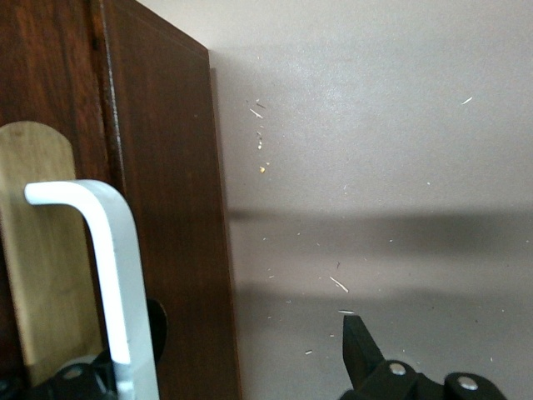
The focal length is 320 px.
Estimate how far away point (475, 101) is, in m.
0.20
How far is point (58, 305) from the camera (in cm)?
11.7
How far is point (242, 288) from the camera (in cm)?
26.7
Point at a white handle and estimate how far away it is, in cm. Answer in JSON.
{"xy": [104, 208], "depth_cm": 10.4}
